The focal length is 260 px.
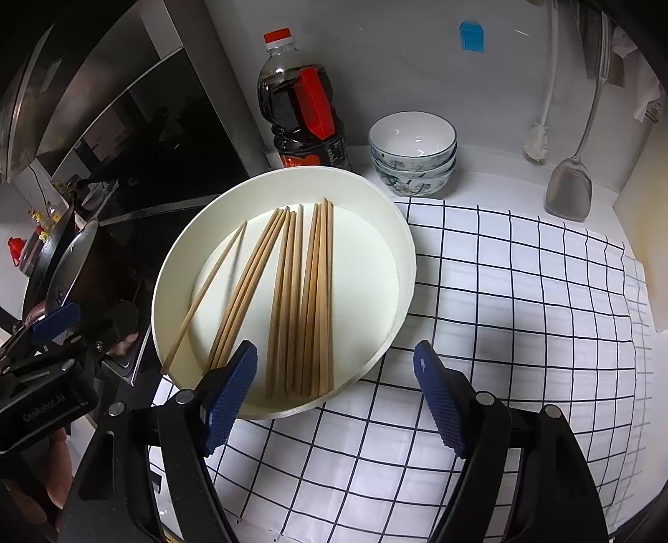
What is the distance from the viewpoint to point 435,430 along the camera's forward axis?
0.656 ft

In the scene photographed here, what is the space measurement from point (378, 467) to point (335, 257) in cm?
22.3

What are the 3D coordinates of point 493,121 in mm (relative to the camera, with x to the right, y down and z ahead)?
(235, -244, 270)

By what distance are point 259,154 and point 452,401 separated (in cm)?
45.8

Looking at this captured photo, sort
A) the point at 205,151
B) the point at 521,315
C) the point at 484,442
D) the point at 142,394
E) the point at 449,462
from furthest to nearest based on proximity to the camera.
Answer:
the point at 205,151, the point at 142,394, the point at 521,315, the point at 449,462, the point at 484,442

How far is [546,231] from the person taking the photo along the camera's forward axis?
0.826 feet

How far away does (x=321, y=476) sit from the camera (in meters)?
0.195

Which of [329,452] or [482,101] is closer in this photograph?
[329,452]

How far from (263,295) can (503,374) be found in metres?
0.272

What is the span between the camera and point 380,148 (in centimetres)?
27.4

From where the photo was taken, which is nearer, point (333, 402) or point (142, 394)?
point (333, 402)

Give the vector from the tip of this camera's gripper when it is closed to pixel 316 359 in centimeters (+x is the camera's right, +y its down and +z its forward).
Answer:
(-1.8, 3.2, 10.2)

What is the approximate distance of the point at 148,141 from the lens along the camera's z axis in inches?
12.33

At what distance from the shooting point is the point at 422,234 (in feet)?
0.974

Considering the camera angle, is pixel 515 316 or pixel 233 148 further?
pixel 233 148

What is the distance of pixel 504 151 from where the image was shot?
1.003 feet

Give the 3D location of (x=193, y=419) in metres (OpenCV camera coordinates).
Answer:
(-0.047, 0.045, 0.068)

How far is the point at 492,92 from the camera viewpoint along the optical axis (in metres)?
0.231

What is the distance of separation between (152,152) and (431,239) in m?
0.493

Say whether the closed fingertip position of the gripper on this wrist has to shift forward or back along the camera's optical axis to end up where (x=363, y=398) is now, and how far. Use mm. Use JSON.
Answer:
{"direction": "forward", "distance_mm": 99}

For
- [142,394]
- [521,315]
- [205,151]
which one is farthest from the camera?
[205,151]

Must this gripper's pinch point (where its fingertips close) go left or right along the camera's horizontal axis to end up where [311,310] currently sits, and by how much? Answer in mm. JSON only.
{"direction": "left", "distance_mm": 25}

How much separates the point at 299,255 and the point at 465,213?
8.40 inches

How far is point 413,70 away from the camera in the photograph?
0.245 m

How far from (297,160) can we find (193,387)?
290 millimetres

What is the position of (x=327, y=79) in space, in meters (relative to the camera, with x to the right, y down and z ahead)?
(-0.010, -0.258, 0.247)

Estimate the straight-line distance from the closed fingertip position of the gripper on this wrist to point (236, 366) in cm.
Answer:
5.3
